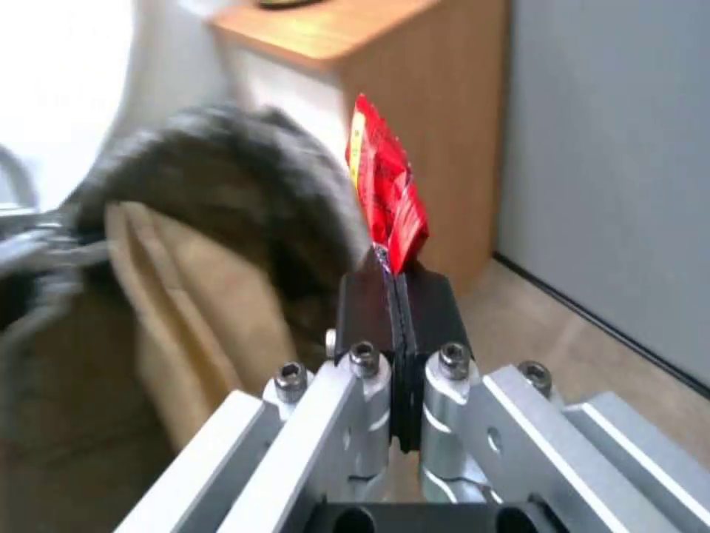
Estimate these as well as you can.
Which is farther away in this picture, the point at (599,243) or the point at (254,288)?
the point at (599,243)
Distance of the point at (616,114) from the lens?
48 cm
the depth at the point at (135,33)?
53 cm
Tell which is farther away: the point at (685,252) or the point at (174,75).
the point at (174,75)
